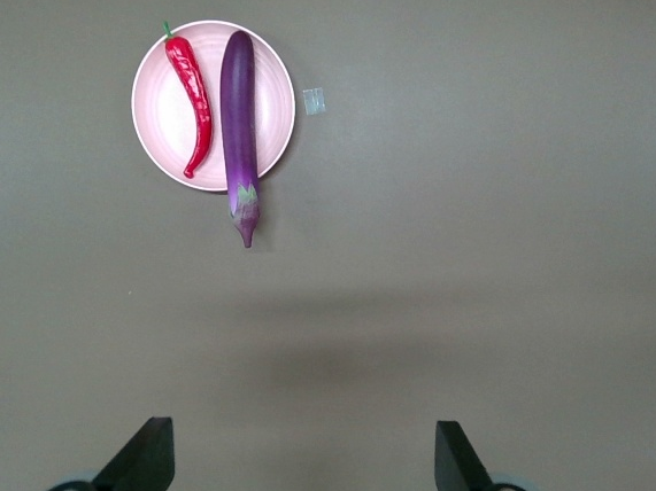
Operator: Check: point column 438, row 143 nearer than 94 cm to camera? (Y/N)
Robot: Y
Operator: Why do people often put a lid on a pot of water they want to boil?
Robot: A lid traps heat and steam, so the water boils faster.
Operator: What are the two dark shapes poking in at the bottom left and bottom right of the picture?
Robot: They look like the black fingers of a gripper.
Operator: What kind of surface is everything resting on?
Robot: A plain, smooth grey surface
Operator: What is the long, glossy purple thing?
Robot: It is a long, slender eggplant.
